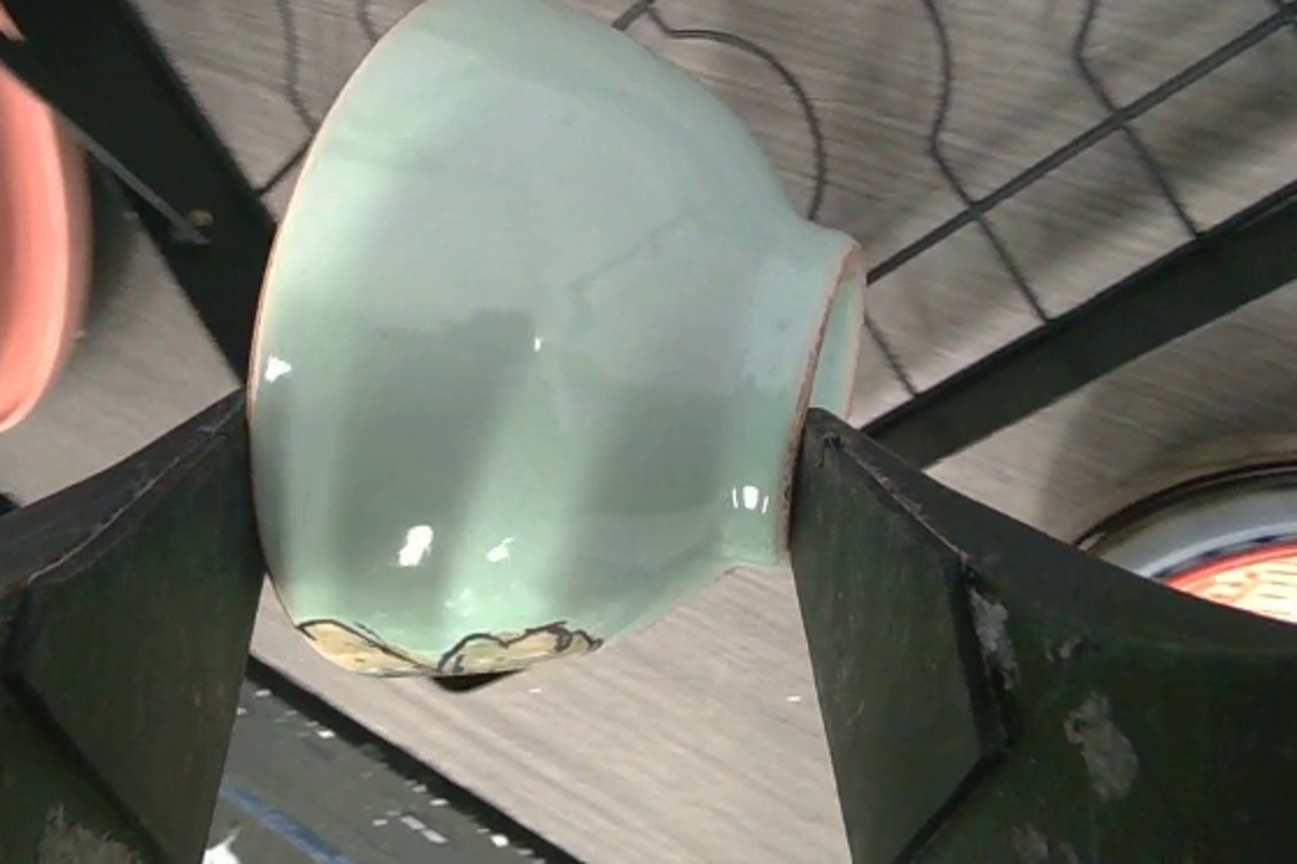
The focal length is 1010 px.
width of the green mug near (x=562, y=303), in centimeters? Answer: approximately 7.3 cm
